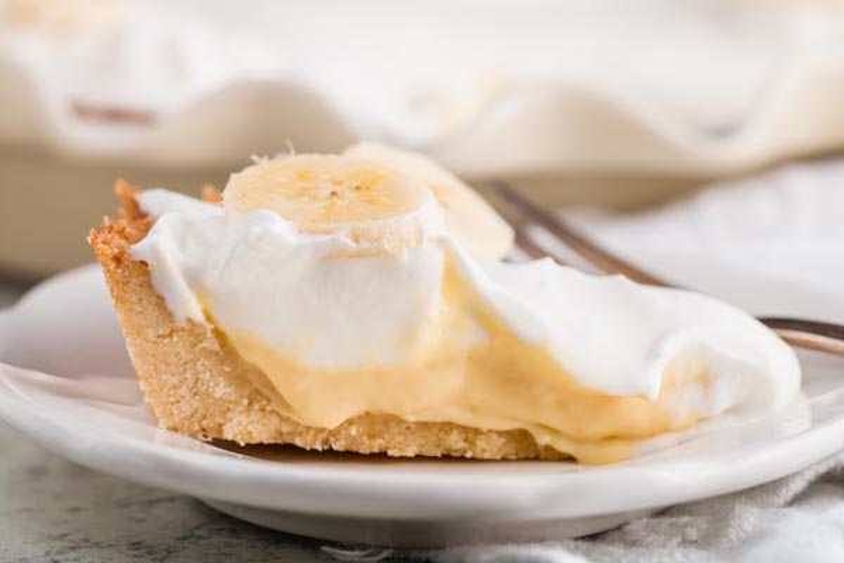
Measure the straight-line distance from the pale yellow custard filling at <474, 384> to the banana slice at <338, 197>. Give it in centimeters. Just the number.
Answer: 3.6
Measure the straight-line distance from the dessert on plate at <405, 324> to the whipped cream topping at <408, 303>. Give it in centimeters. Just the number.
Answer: 0.3
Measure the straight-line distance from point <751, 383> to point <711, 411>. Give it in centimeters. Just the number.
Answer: 0.8
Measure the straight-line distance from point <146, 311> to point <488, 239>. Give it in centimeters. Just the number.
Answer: 6.6
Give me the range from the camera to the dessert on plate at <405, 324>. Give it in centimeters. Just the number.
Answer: 29.1
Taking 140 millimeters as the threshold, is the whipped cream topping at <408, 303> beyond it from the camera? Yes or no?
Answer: Yes.
